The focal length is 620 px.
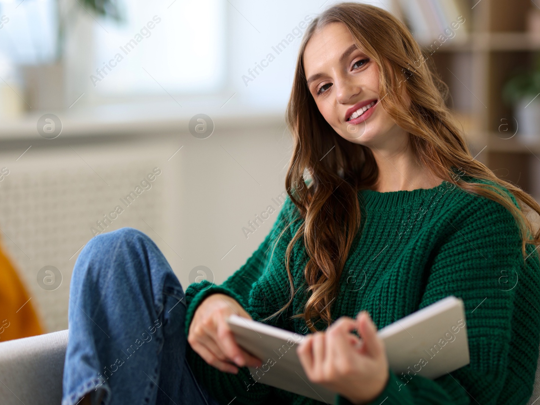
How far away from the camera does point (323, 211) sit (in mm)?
1175

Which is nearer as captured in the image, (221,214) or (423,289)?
(423,289)

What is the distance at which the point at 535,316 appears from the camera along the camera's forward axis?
0.97 m

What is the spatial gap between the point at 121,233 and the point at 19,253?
1167 millimetres

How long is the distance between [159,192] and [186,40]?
2.60 feet

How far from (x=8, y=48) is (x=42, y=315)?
36.5 inches

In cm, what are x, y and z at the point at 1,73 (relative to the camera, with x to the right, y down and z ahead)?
(-93, -45, 215)

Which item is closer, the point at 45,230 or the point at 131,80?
the point at 45,230

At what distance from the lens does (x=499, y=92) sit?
9.20 feet

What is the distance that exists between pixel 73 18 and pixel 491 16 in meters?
1.74

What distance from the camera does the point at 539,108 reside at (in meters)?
2.60

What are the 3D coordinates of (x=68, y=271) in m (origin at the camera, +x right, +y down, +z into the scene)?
(-0.70, 0.24, 2.16)

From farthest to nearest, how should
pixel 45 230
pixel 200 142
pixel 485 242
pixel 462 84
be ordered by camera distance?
1. pixel 462 84
2. pixel 200 142
3. pixel 45 230
4. pixel 485 242

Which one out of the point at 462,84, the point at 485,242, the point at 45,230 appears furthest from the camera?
the point at 462,84

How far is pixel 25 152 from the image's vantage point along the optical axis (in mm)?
2082

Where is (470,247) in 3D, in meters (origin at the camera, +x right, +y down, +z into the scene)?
(0.31, 0.07, 0.95)

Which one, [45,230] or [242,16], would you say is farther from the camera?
[242,16]

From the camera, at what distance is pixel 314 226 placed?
1.15 metres

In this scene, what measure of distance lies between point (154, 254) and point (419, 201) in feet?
1.51

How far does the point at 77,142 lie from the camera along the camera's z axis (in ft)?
7.40

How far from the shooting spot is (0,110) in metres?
2.11

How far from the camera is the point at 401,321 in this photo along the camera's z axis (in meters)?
0.71

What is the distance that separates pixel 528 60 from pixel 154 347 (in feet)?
8.20
